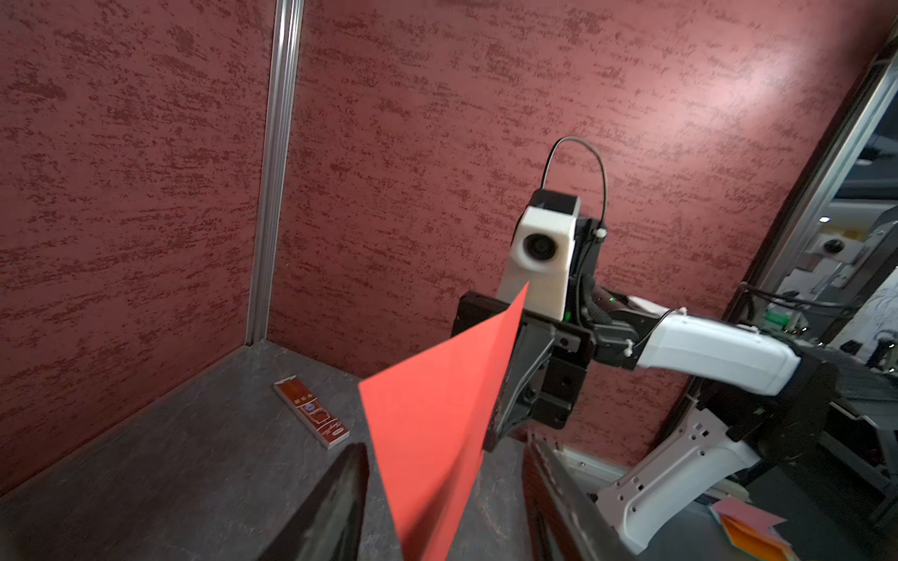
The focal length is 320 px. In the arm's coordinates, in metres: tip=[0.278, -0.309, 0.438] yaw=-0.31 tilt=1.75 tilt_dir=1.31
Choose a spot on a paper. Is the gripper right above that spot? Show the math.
Paper: at (419, 407)
Going straight down, the gripper lands at: (446, 456)
Offset right in the picture ≈ -0.013 m
Offset up in the picture ≈ -0.016 m, ignoring height (the point only appears above the landing spot because of the viewpoint)
Picture right, in the arm's axes = (cos(yaw), sin(yaw)) = (cos(-0.31), sin(-0.31)) = (0.952, -0.305)
Picture up, in the arm's axes = (-sin(yaw), cos(yaw)) = (0.305, 0.952)
Move = offset right × picture right + offset up × picture up = -0.013 × (0.952, -0.305) + (-0.016) × (0.305, 0.952) = (-0.017, -0.011) m
Target = tip + move = (0.278, -0.309) + (-0.017, -0.011) = (0.261, -0.320) m
Length of the move = √((-0.017)² + (-0.011)²) = 0.02025 m
Lined up (within 0.02 m)? 0.02025 ≥ 0.02, so no
